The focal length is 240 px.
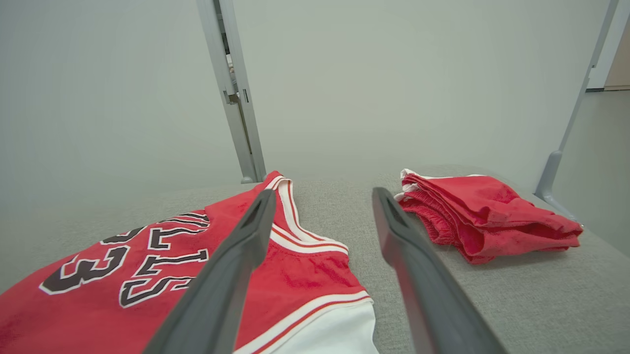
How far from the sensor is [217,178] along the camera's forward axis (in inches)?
30.38

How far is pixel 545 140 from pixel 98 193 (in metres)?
1.452

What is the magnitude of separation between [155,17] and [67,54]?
0.267m

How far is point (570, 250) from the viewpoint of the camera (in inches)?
10.16

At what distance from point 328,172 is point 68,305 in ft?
2.086

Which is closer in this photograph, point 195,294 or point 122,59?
point 195,294

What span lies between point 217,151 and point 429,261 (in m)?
0.743

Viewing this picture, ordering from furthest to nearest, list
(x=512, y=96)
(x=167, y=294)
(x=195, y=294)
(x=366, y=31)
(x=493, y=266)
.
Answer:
(x=512, y=96), (x=366, y=31), (x=493, y=266), (x=167, y=294), (x=195, y=294)

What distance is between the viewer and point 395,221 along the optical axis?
87mm

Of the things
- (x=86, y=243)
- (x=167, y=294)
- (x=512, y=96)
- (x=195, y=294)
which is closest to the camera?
(x=195, y=294)

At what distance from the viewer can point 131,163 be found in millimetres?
737

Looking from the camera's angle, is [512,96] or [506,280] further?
[512,96]

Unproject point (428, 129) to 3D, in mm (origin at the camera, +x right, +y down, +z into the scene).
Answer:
(337, -137, 716)

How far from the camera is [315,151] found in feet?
2.422

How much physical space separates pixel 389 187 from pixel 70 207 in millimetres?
585

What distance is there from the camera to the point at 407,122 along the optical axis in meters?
0.704

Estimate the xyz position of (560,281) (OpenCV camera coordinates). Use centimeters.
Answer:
(24.2, 10.4, 22.6)

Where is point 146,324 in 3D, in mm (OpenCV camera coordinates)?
(-141, 125, 197)

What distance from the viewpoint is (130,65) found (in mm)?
613

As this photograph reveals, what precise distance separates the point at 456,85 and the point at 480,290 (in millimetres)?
612

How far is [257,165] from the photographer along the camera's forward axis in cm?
75.7

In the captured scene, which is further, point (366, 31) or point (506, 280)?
point (366, 31)

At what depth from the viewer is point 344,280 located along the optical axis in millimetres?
233
